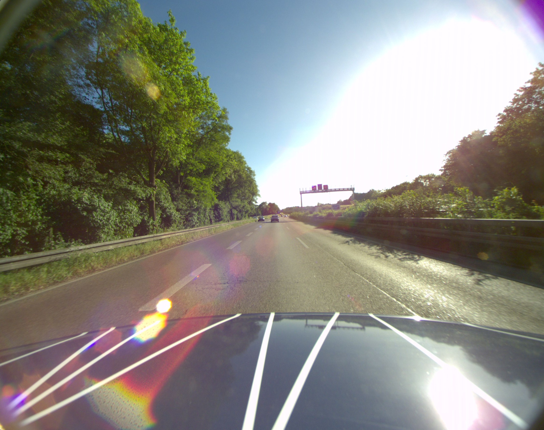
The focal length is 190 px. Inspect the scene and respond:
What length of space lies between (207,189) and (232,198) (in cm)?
2238

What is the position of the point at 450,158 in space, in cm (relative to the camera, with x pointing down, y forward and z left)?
(-1472, 4774, -4438)

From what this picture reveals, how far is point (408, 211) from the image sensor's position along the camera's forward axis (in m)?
10.2

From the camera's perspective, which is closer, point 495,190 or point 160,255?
point 160,255

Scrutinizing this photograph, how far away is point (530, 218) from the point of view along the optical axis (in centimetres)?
573

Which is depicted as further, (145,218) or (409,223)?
(145,218)

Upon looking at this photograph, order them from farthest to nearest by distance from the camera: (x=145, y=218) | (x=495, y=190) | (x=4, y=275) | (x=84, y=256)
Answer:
(x=495, y=190), (x=145, y=218), (x=84, y=256), (x=4, y=275)

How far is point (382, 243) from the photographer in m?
10.1

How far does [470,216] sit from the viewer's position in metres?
8.50

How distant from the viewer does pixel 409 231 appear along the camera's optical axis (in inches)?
348

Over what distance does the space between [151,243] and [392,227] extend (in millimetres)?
13190

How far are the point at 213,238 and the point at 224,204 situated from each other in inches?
637

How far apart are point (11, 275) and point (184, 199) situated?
14.5 meters

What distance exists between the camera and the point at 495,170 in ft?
105

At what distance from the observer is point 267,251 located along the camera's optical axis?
349 inches

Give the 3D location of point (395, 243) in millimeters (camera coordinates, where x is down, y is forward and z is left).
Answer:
(1289, 9558, -6130)

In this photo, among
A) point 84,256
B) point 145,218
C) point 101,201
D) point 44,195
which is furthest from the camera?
point 145,218

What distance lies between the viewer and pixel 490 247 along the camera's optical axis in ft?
18.2

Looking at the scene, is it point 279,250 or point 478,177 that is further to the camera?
point 478,177

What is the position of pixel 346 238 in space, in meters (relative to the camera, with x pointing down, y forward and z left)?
(1.35, 12.16, -4.67)

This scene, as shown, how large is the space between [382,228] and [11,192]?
17465 millimetres

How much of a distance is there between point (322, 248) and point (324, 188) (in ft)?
165

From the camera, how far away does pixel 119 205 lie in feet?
34.4
